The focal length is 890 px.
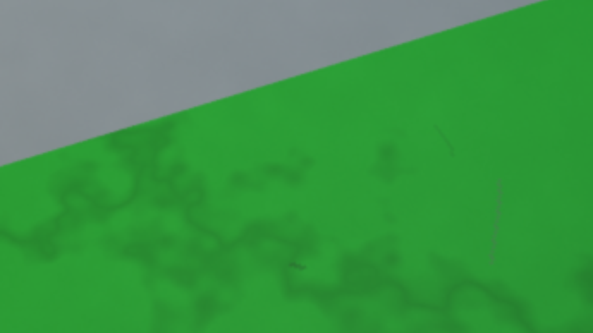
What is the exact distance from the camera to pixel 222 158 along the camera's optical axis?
0.20m

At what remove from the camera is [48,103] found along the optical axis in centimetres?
21.0

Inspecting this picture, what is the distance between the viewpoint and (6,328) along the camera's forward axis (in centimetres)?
16.8

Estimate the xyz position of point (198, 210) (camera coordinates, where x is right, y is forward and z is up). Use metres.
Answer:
(-0.021, 0.187, -0.009)

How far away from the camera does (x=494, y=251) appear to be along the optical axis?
0.18 meters

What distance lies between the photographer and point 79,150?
19.9 cm

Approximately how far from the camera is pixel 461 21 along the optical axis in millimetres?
227

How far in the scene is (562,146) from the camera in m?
0.20

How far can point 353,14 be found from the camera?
229 millimetres

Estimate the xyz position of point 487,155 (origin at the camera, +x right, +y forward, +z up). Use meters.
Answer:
(0.041, 0.196, 0.002)

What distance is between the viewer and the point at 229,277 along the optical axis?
17.6cm
